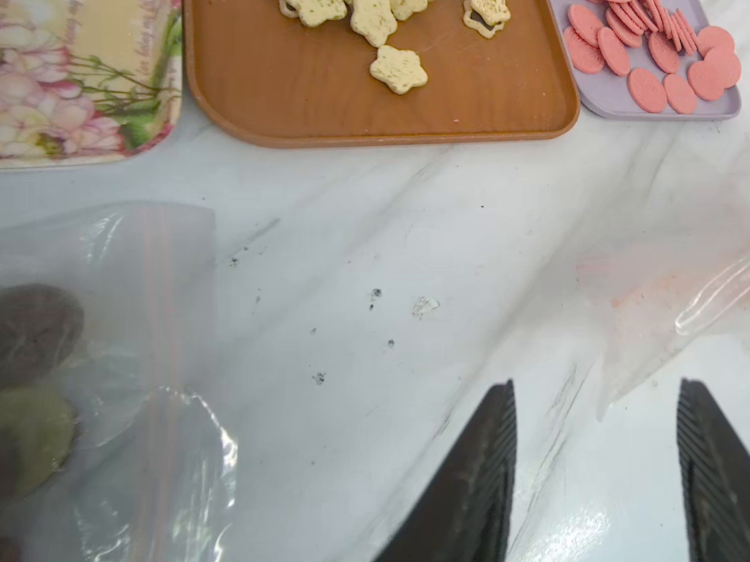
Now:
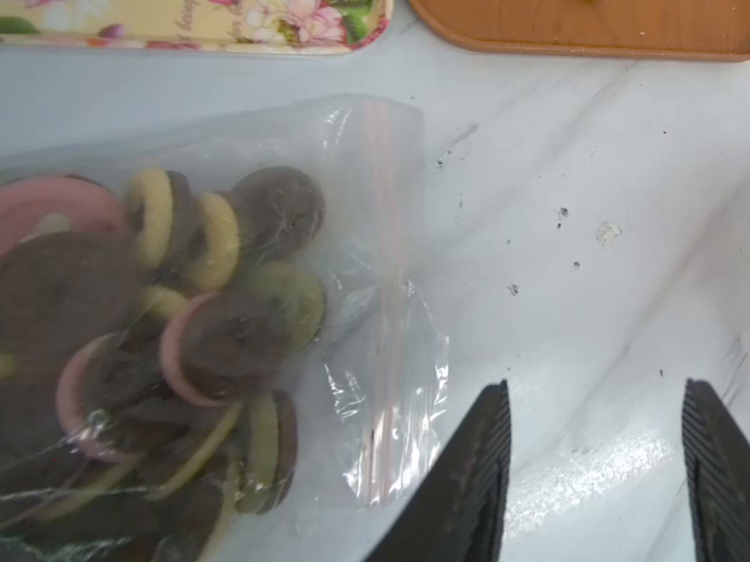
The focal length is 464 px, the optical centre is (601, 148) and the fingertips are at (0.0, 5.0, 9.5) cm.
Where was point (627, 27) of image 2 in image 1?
[440, 115]
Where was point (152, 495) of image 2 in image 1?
out of view
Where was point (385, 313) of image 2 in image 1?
[155, 427]
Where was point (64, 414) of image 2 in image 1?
out of view
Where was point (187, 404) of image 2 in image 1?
out of view
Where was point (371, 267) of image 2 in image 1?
[138, 376]
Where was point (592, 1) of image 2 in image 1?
[403, 95]
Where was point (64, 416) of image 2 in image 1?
out of view
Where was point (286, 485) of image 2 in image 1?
out of view
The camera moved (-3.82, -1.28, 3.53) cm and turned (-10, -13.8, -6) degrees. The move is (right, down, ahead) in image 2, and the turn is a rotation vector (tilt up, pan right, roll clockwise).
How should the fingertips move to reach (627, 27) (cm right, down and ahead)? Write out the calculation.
In image 1: (440, 115)
Lens distortion: small
Without the rotation = (440, 115) rotated by (10, 13.8, 6) degrees = (563, 25)
Shift in x = 563 − 627 = -64 px
Pixels from centre = 563 − 601 = -38 px
Depth = (focal length × move right − pixels from centre × move ahead) ÷ shift = (464 × (-3.82) − (-38) × 3.53) ÷ (-64) = (-1772.48 − (-134.14)) ÷ (-64) = -1638.34 ÷ (-64) = 25.6 cm
Right of the camera ≈ 1.5 cm
Down from the camera ≈ -6.3 cm
From the fingertips = (right, down, depth) − fingertips = (1.5, -6.3, 25.6) − (0.0, 5.0, 9.5) = (1.5, -11.3, 16.1) cm
Between the fingers? no
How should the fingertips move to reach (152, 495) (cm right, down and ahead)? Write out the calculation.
In image 1: out of view, so can't triangulate
Depth by eye ≈ 12.0 cm
Right of the camera ≈ -11.6 cm
Down from the camera ≈ 8.5 cm
From the fingertips = (right, down, depth) − fingertips = (-11.6, 8.5, 12.0) − (0.0, 5.0, 9.5) = (-11.6, 3.5, 2.5) cm
Between the fingers? no
